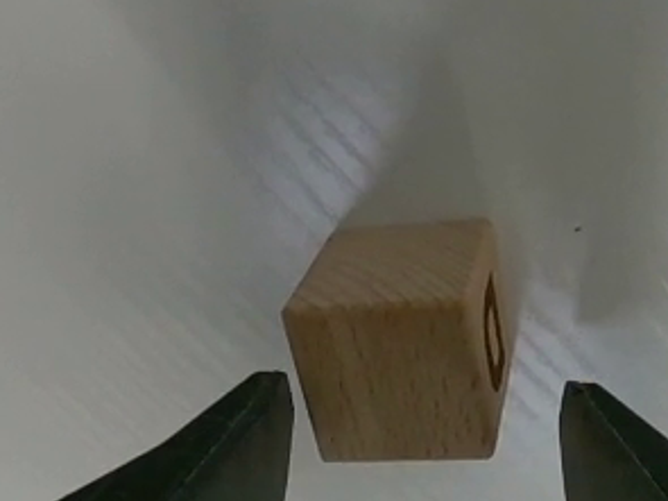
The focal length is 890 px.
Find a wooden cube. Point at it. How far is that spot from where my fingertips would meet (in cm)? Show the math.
Where the fingertips would meet: at (416, 406), depth ≈ 14.9 cm
Wooden cube: at (395, 316), depth ≈ 13.1 cm
Ahead = object depth − fingertip depth = 13.1 − 14.9 = -1.8 cm
Right of the fingertips ≈ -0.3 cm
Down from the fingertips ≈ -1.6 cm
Distance = √(ahead² + right² + down²) = √((-1.8)² + (-0.3)² + (-1.6)²) = 2.4 cm
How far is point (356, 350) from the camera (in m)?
0.135
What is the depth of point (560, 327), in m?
0.162
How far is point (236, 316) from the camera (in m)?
0.174
